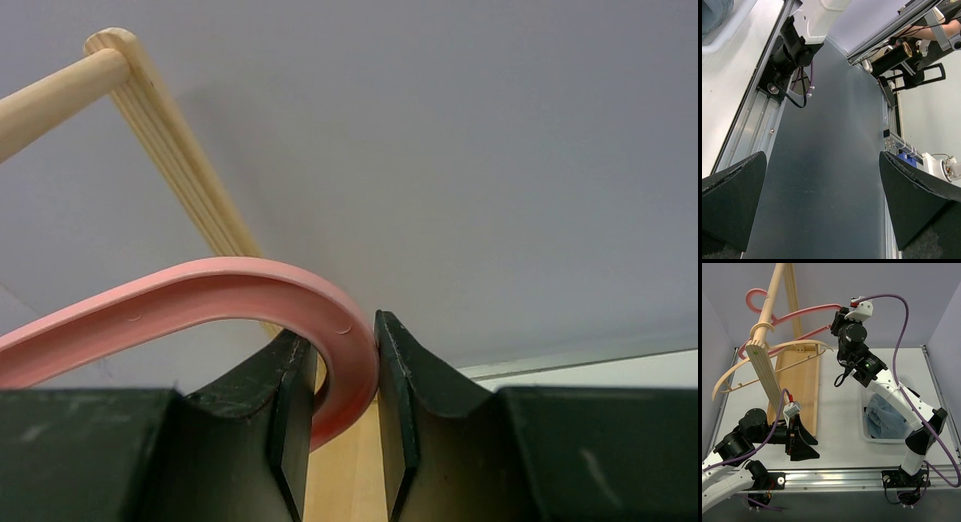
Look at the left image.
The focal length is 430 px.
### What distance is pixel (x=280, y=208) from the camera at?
52.4 cm

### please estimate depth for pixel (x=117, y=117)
45.8 cm

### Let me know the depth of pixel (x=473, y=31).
38.4 cm

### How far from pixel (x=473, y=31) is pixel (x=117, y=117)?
37.3 cm

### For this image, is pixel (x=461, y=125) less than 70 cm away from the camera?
yes

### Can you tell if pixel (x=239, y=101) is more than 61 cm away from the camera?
no

